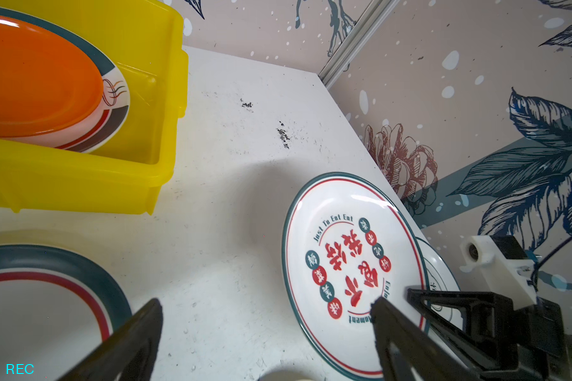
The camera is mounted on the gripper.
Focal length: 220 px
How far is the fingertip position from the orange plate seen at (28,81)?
About 0.305 metres.

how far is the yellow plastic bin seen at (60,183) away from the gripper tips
About 0.179 metres.

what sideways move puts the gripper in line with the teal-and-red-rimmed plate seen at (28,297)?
Left: 0.179 metres.

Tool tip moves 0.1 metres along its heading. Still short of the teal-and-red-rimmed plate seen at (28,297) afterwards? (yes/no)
No.

